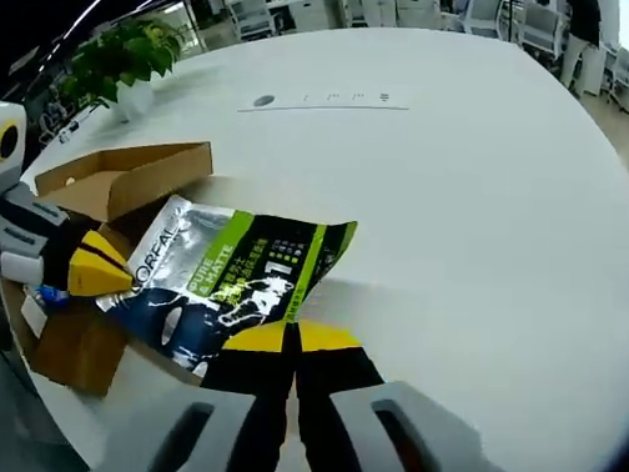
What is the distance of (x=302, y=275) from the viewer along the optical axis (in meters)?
0.160

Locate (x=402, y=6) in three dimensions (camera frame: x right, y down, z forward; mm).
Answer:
(936, -2161, 1716)

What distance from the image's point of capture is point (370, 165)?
0.278 metres

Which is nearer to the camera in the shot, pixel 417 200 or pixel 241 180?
pixel 417 200

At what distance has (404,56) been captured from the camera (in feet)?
1.507

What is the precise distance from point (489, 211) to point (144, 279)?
0.300m

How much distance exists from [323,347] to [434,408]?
0.146ft

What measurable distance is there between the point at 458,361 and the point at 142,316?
0.216m

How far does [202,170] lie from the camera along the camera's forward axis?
0.278m

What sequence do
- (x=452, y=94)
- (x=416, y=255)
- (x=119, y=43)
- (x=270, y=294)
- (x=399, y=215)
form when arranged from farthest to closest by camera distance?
(x=119, y=43) > (x=452, y=94) > (x=399, y=215) > (x=416, y=255) > (x=270, y=294)

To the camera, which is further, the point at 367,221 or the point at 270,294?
the point at 367,221

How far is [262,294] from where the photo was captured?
0.154 metres

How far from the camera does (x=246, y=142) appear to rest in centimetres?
34.8

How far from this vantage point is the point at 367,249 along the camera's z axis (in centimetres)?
22.1

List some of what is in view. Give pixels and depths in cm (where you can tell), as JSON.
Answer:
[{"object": "potted plant", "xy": [121, 55], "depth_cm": 39.5}, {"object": "white table", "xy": [477, 199], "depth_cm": 22.8}, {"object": "thin strip", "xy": [263, 101], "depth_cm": 42.0}, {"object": "open cardboard shoe box", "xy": [78, 349]}]

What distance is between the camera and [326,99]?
0.383 m

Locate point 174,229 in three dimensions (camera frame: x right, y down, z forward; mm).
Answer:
(-107, -3, 182)

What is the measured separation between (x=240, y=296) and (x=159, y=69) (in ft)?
2.298
